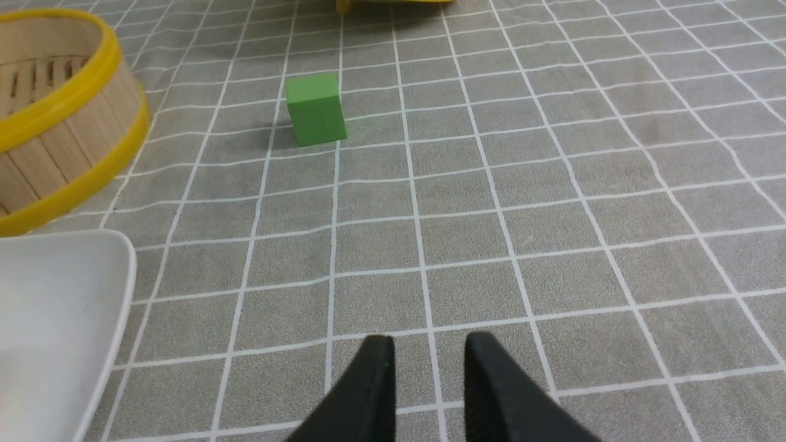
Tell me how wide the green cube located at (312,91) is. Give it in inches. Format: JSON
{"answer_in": 1.4}
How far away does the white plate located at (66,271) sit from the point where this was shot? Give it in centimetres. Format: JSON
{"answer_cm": 30.5}
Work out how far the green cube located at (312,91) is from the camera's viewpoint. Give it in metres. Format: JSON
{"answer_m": 0.388}
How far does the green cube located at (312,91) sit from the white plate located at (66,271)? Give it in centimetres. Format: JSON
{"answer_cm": 18.8}
